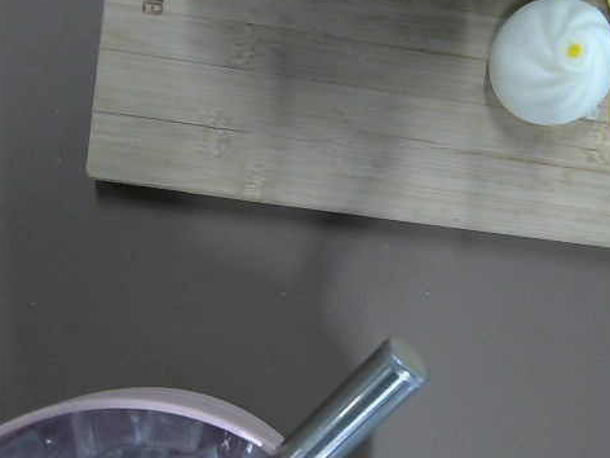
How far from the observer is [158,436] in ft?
0.809

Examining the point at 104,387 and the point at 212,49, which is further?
the point at 104,387

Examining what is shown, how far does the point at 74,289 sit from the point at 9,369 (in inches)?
2.23

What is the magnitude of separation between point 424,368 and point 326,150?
14.0 cm

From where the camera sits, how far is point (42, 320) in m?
0.326

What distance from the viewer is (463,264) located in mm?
321

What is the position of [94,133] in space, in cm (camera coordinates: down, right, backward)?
(-4.7, -10.5, -30.4)

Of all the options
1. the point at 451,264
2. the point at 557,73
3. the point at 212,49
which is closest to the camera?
the point at 557,73

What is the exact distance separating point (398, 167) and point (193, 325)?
5.44 inches

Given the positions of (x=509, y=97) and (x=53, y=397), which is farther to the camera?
(x=53, y=397)

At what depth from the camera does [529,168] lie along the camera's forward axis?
0.304m

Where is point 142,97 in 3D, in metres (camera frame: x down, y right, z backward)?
(-0.065, -0.081, -0.302)

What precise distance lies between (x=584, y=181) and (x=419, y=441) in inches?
6.53

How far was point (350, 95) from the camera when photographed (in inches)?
11.88

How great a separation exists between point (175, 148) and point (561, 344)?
0.232m

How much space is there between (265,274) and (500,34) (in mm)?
170

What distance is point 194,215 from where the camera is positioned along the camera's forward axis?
321 mm

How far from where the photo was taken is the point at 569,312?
32.2 cm

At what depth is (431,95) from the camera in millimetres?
302

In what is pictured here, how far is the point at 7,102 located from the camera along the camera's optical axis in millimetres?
317

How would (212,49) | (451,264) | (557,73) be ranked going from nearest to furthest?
(557,73), (212,49), (451,264)

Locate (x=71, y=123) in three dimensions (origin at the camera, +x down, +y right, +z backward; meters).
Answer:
(-0.055, -0.122, -0.318)
